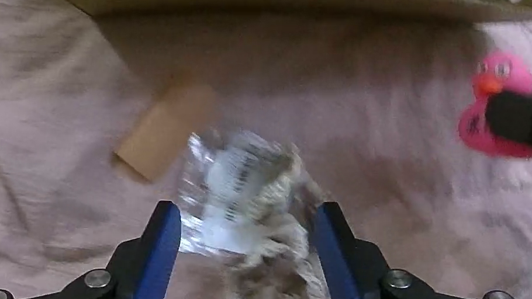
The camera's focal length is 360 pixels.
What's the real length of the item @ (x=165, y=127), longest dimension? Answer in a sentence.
End to end, the item @ (x=165, y=127) spans about 0.054 meters.
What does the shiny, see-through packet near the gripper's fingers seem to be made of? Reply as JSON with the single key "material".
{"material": "plastic"}
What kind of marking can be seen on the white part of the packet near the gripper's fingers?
Dark printed marks, like text
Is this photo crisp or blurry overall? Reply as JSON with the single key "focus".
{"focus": "blurry"}
